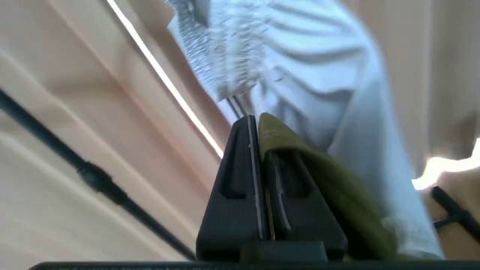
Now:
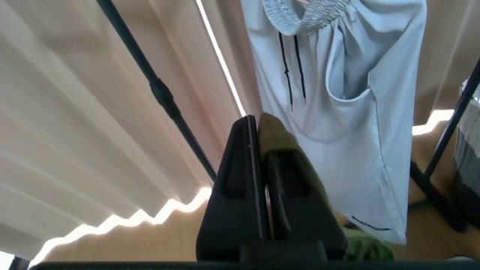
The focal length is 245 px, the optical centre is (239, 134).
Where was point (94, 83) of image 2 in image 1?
[52, 161]
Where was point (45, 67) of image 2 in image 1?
out of view
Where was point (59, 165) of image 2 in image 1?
[38, 244]
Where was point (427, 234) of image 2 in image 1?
out of view
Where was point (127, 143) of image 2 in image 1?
[103, 217]
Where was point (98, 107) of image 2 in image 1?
[63, 184]
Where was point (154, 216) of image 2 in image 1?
out of view
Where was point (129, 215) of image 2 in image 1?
out of view
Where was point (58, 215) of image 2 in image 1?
out of view
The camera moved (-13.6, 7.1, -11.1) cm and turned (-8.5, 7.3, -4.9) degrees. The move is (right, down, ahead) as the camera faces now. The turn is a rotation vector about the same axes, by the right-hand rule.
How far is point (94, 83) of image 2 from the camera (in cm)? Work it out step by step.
Same point in image 1: (52, 161)
Lens distortion: small
Without the rotation = (52, 161) rotated by (8.5, -7.3, 4.9) degrees = (-3, 106)
Disparity in x = -3 − 94 = -97 px
Pixels from centre = -3 − 239 = -242 px
Depth = (focal length × move right − pixels from centre × move ahead) ÷ disparity = (245 × (-13.6) − (-242) × (-11.1)) ÷ (-97) = (-3332 − 2686.2) ÷ (-97) = -6018.2 ÷ (-97) = 62.0 cm
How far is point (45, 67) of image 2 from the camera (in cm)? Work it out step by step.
Same point in image 1: out of view, so can't triangulate
Estimated depth ≈ 56.3 cm
